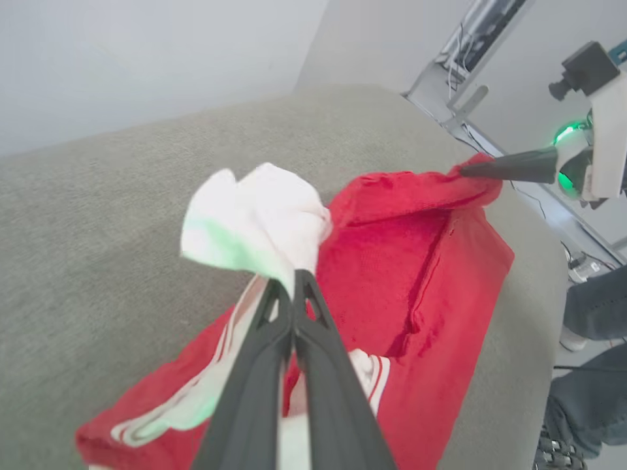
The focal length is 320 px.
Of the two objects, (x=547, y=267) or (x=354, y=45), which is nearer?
(x=547, y=267)

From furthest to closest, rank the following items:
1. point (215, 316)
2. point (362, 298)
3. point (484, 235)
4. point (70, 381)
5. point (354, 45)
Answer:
point (354, 45) → point (484, 235) → point (362, 298) → point (215, 316) → point (70, 381)

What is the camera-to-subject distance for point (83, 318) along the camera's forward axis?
196mm

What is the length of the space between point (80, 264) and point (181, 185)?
10.7 cm

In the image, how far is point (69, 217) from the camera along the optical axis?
233 mm

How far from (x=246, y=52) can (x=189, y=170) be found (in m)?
0.26

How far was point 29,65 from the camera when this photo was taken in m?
0.28

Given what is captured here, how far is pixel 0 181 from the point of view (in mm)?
231

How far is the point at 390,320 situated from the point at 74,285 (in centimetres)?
24.8

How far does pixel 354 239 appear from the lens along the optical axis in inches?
12.96

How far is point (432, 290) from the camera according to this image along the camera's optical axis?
325 millimetres

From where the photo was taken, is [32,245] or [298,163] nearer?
[32,245]

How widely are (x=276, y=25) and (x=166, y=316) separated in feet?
1.47

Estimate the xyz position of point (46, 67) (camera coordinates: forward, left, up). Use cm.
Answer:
(29.3, 26.9, 16.9)

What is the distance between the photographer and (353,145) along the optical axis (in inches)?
16.89

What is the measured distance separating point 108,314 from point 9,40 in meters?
0.27

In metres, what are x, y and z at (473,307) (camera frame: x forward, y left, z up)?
(0.335, -0.162, -0.074)

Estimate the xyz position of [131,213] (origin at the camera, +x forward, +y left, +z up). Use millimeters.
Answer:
(252, 149, 17)

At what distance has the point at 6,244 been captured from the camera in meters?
0.20

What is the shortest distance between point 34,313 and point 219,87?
0.40 meters

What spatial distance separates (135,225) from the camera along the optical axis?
0.25m

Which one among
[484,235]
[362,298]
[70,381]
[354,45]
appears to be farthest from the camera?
[354,45]

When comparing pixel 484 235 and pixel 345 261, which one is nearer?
pixel 345 261
